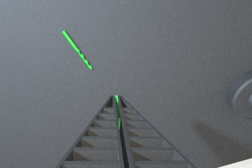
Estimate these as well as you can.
I need the approach-axis distance from the fingertips to the drill bit. [cm]
12.1 cm
Is the drill bit left or right of the gripper, and by how much? [cm]
5.5 cm to the left
I'm the arm. In my wrist camera, how far is the drill bit above or below where I'm pointing? [cm]
2.1 cm up
